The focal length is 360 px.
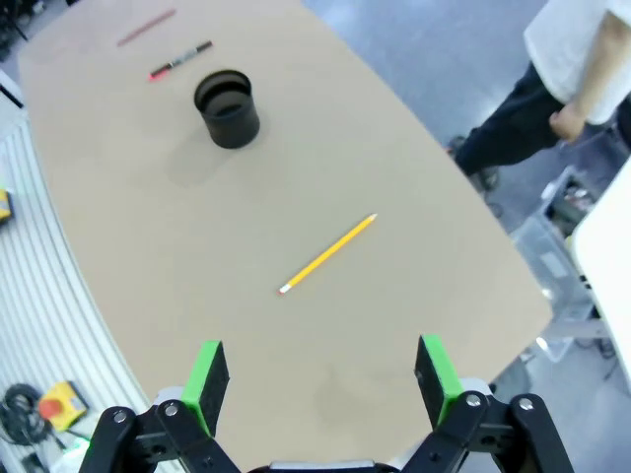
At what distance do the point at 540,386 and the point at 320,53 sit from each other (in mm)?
1661

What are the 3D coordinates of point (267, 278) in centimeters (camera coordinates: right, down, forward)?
(-6.8, 4.8, 50.0)

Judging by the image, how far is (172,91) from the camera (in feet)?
1.827

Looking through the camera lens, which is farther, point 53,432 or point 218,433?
point 53,432

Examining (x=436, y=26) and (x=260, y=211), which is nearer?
(x=260, y=211)

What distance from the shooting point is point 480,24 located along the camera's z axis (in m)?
1.766

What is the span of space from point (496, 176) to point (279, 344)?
1.415m

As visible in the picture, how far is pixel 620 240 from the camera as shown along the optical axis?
52.9cm

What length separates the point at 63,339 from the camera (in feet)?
1.948

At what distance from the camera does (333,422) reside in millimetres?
462

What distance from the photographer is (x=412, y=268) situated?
0.507 meters

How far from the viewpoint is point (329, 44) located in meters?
0.581

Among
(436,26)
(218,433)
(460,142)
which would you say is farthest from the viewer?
(436,26)

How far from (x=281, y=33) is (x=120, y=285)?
0.519m

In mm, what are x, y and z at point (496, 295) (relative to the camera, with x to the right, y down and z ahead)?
(279, 79, 502)

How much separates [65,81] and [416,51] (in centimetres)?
170.7

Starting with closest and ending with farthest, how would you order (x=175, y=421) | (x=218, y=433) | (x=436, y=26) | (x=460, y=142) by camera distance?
(x=175, y=421) → (x=218, y=433) → (x=460, y=142) → (x=436, y=26)

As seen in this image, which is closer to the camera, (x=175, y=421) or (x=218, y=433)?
(x=175, y=421)

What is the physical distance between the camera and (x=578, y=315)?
1271 mm

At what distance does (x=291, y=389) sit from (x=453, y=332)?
24.7 centimetres

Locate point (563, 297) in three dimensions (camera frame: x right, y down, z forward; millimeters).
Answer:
(1161, 249, 1389)

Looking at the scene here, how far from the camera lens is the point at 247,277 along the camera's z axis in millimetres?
499

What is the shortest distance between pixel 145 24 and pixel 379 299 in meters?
0.707
